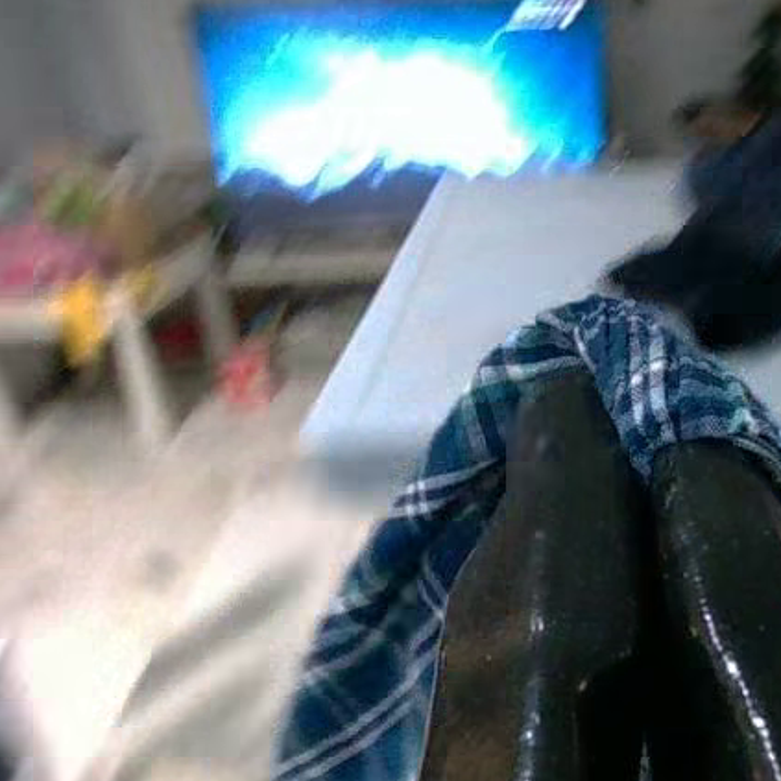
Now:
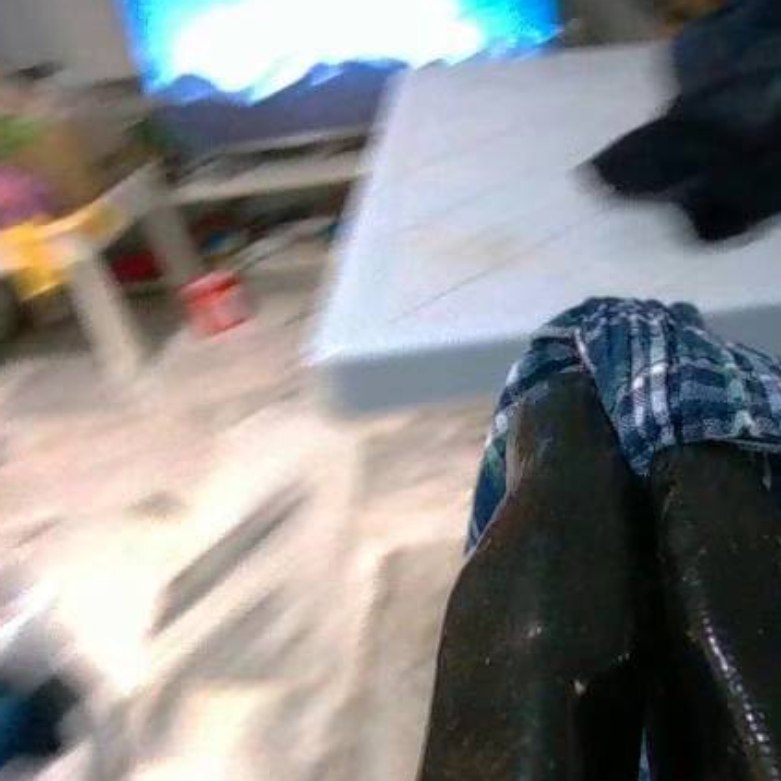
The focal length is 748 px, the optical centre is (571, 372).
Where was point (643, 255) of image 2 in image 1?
hidden
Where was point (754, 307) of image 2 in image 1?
hidden
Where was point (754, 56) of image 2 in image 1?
[766, 183]
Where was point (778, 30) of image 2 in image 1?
out of view
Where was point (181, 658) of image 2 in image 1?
[152, 737]
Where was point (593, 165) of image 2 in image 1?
[608, 274]
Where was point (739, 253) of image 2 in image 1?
[742, 370]
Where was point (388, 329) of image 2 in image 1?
[385, 415]
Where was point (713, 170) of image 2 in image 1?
[721, 288]
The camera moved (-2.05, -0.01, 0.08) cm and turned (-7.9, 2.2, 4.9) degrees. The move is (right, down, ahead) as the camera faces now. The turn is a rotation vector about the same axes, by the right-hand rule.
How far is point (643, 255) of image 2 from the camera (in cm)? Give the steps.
Same point in image 1: hidden, so can't triangulate
Estimated depth ≈ 50.0 cm
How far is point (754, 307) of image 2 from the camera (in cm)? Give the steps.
Same point in image 1: hidden, so can't triangulate
Estimated depth ≈ 44.0 cm
